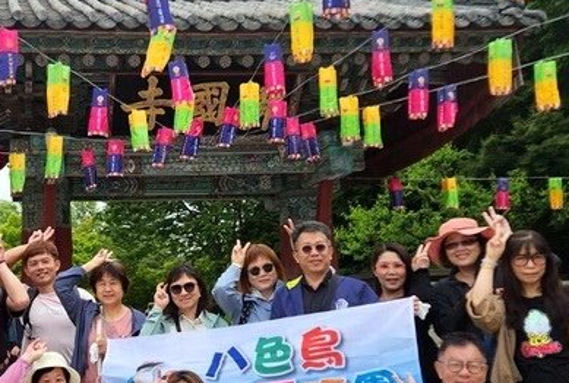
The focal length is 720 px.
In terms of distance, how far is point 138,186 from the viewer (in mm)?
9295

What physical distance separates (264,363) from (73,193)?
553 cm

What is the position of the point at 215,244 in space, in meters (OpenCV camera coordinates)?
(-1.83, 1.41, 19.08)

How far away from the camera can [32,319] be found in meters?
4.27

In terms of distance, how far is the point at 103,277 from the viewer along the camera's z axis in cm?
446

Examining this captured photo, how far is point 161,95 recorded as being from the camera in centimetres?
874

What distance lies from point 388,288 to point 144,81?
5.37 m

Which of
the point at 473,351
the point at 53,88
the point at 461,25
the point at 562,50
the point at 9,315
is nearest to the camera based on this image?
the point at 473,351

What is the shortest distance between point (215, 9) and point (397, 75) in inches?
131

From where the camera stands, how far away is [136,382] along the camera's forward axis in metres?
4.08

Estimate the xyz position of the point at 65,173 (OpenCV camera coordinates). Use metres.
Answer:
(-2.64, -0.24, 8.47)

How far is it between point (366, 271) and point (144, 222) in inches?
277

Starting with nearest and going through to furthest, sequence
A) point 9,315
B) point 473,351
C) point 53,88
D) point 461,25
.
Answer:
1. point 473,351
2. point 9,315
3. point 53,88
4. point 461,25

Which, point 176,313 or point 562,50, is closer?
point 176,313

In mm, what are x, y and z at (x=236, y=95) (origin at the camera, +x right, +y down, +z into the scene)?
(-634, -1196, 9300)

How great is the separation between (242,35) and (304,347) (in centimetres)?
492

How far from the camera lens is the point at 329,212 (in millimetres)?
9961

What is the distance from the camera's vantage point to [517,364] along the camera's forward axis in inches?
158

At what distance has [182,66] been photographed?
7572 mm

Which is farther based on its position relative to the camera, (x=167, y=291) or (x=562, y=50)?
(x=562, y=50)

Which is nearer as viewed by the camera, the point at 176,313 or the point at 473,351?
the point at 473,351

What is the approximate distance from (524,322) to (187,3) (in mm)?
8572

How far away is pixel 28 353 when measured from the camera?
3716 millimetres
